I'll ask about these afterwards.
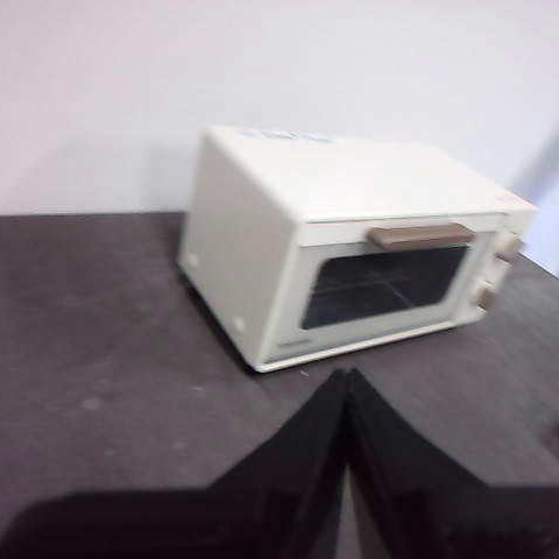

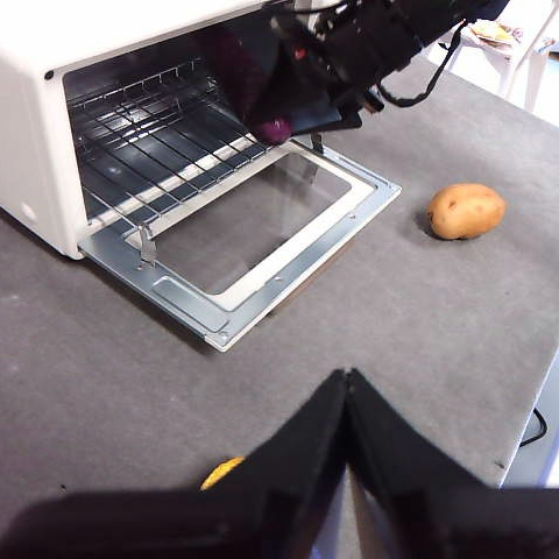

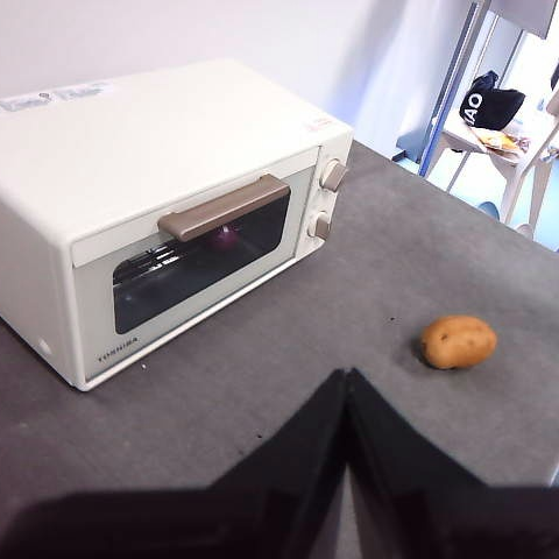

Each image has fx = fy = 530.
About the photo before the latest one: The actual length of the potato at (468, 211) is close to 9.1 cm.
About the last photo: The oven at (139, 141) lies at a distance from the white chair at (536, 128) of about 173.3 cm.
